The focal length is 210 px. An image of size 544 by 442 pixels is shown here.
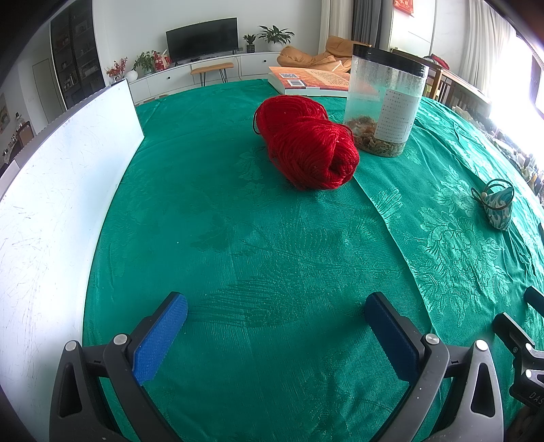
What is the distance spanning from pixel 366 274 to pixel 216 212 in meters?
0.114

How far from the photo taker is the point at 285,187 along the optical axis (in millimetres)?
168

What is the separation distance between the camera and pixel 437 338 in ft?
0.190

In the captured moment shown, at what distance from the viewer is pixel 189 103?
311 mm

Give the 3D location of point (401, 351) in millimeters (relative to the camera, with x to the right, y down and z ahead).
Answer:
(51, 48, 64)

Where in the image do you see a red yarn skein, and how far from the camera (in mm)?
[306, 142], 133 mm

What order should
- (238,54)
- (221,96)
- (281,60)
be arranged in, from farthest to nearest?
(238,54), (281,60), (221,96)

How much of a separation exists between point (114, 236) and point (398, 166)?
0.289 metres

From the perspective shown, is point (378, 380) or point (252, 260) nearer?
point (378, 380)

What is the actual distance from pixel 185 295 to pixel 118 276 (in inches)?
2.37

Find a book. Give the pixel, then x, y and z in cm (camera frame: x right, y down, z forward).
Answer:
(306, 81), at (5.8, -28.2, 31.2)

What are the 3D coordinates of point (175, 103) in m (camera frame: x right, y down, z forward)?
(-0.195, -0.254, 0.320)

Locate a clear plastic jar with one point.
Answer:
(384, 102)

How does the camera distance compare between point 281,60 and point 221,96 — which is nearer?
point 221,96

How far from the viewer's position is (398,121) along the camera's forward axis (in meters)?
0.164

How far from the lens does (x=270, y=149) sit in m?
0.158

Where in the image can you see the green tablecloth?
(272,255)

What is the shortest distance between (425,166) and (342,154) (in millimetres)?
157

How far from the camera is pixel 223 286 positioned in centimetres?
11.9

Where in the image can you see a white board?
[51,204]

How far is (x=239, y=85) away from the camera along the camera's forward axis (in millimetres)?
371

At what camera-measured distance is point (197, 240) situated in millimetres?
138
